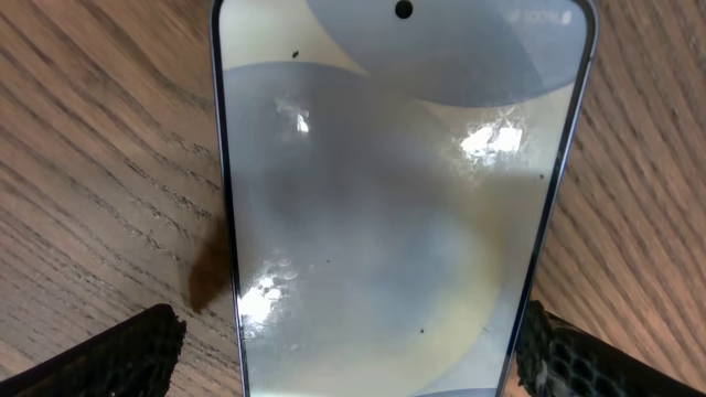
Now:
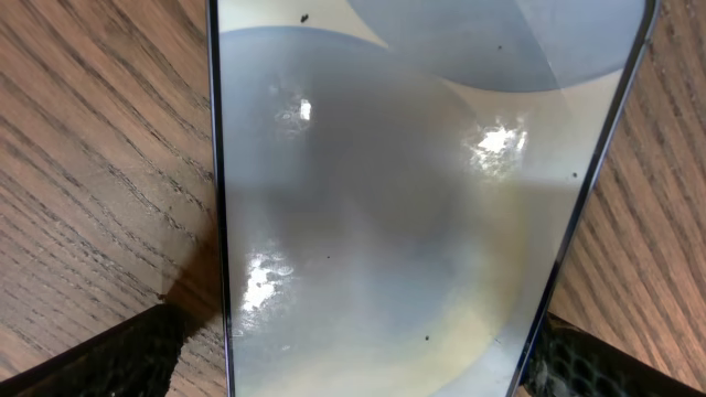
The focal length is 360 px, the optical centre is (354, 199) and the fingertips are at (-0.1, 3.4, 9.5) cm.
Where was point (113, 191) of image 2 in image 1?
[99, 218]
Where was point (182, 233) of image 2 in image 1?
[163, 252]
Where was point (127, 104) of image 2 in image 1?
[107, 142]
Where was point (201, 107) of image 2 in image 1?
[172, 141]
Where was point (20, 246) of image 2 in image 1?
[19, 272]
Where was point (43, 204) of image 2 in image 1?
[38, 233]
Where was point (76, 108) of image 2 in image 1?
[63, 149]
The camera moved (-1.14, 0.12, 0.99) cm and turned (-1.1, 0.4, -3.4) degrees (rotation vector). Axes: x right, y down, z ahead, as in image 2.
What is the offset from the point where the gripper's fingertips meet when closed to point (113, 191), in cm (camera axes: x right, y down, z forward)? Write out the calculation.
Same point in image 1: (99, 218)
Lens distortion: small
Corrected for the turn = (99, 218) rotated by (1.1, -0.4, 3.4) degrees = (95, 196)
Shift in x = 95 - 113 = -18 px
Pixels from centre = 95 - 354 = -259 px
Depth = (focal length * move right - pixels from centre * move ahead) / shift = (360 * (-1.14) - (-259) * 0.99) / (-18) = (-410.4 - (-256.41)) / (-18) = -153.99 / (-18) = 8.6 cm
Right of the camera = (x - centre x) * depth / focal length = (113 - 354) * 8.6 / 360 = -5.8 cm
Down from the camera = (y - centre y) * depth / focal length = (191 - 199) * 8.6 / 360 = -0.2 cm
Offset = (right, down, depth) - fingertips = (-5.8, -0.2, 8.6) - (-0.1, 3.4, 9.5) = (-5.7, -3.6, -0.9) cm
Between the fingers? no
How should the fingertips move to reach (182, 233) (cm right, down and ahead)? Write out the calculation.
Same point in image 1: (163, 252)
Lens distortion: small
Corrected for the turn = (163, 252) rotated by (1.1, -0.4, 3.4) degrees = (158, 234)
Shift in x = 158 - 182 = -24 px
Pixels from centre = 158 - 354 = -196 px
Depth = (focal length * move right - pixels from centre * move ahead) / shift = (360 * (-1.14) - (-196) * 0.99) / (-24) = (-410.4 - (-194.04)) / (-24) = -216.36 / (-24) = 9.0 cm
Right of the camera = (x - centre x) * depth / focal length = (182 - 354) * 9.0 / 360 = -4.3 cm
Down from the camera = (y - centre y) * depth / focal length = (233 - 199) * 9.0 / 360 = 0.8 cm
Offset = (right, down, depth) - fingertips = (-4.3, 0.8, 9.0) - (-0.1, 3.4, 9.5) = (-4.2, -2.6, -0.5) cm
Between the fingers? no
